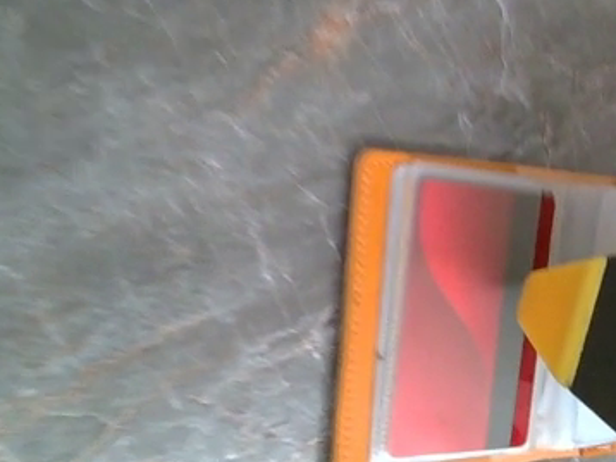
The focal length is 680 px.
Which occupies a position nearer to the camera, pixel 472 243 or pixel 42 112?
pixel 42 112

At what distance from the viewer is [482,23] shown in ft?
0.708

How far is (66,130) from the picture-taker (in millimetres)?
176

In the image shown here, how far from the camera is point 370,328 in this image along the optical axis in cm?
20.2

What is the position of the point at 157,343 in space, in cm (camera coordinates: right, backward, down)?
(-4.0, -18.8, 3.1)

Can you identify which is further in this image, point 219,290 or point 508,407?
point 508,407

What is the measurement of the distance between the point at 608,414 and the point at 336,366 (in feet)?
0.266

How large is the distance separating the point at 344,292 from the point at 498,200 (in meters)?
0.057

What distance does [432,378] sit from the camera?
0.208m

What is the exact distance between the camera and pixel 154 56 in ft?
0.595

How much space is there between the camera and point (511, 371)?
219 mm

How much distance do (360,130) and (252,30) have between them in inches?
1.66

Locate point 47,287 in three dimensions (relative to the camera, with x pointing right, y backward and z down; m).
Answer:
(-0.065, -0.177, 0.014)

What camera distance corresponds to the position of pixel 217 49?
7.36 inches

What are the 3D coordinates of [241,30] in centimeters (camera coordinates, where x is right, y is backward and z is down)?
(-1.8, -18.9, -5.5)

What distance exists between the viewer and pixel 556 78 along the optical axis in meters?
0.228

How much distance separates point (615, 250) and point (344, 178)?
102mm

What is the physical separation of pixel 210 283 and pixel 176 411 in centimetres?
3.6

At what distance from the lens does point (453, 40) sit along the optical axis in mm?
212

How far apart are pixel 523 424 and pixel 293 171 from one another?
116 mm
